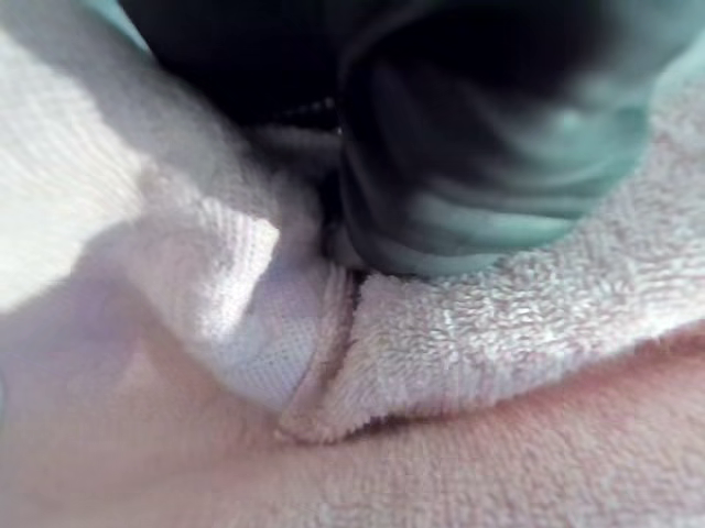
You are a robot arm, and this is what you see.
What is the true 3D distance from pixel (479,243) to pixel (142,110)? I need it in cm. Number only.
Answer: 8.5
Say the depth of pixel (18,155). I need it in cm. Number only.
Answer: 7.6
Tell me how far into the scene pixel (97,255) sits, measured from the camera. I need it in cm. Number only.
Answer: 8.7
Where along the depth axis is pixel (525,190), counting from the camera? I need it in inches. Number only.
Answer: 2.5
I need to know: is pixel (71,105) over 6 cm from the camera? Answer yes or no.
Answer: yes
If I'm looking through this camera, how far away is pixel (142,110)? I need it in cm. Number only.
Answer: 8.1
